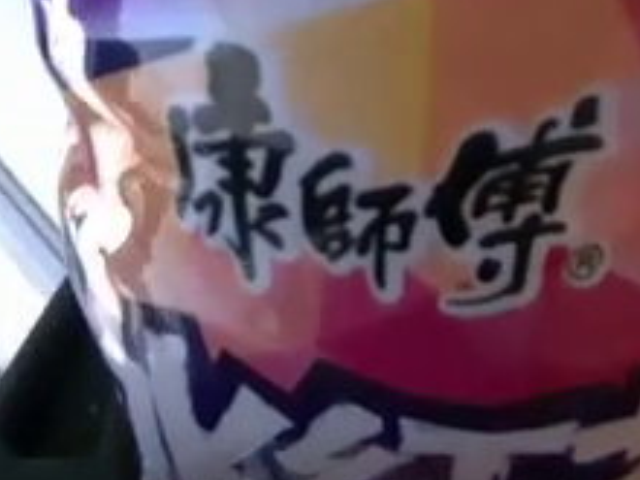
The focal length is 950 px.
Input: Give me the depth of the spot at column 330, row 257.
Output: Approx. 6.2 centimetres.
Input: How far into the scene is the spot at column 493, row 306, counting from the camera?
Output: Approx. 6.3 centimetres.
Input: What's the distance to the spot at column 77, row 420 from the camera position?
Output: Approx. 8.8 centimetres.
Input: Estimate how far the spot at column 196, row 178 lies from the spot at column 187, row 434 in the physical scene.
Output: Approx. 2.2 centimetres.
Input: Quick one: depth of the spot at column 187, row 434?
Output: Approx. 7.4 centimetres.
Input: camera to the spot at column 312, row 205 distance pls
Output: Approx. 6.0 centimetres.
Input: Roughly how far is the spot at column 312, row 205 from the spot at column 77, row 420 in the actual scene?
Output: Approx. 4.0 centimetres.
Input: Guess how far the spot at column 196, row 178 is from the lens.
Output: Approx. 6.2 centimetres.
